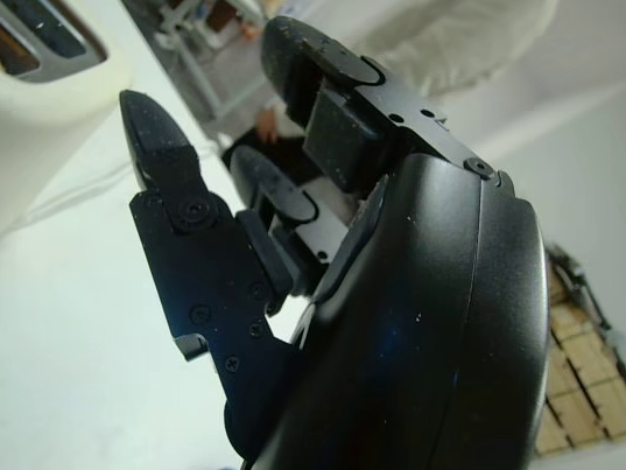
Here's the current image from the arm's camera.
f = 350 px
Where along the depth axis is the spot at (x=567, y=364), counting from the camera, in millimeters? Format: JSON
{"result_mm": 2998}

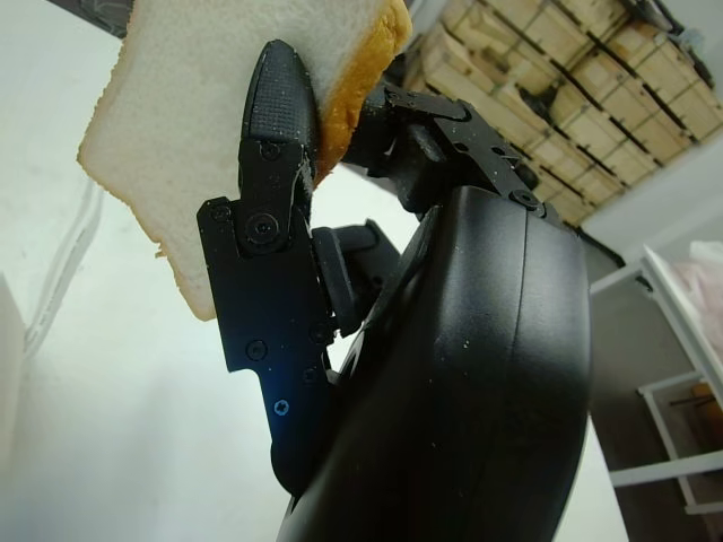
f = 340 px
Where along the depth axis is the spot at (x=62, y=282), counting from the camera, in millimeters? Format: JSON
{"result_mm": 231}

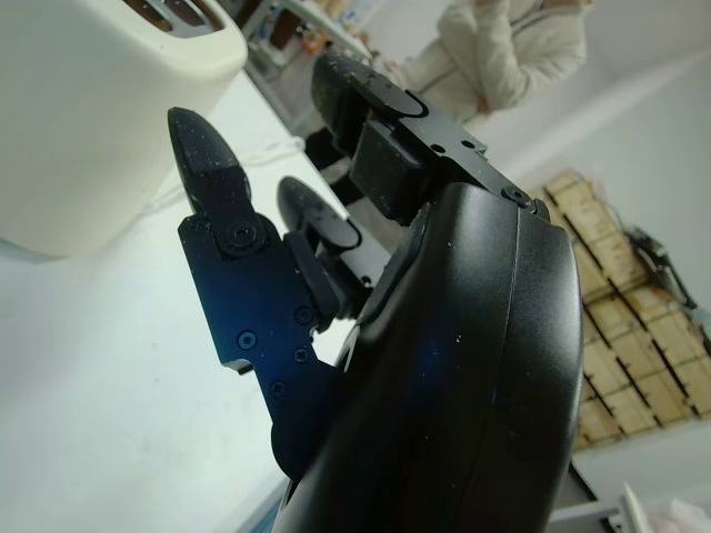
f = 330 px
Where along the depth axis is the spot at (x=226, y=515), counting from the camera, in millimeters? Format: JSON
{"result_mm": 215}

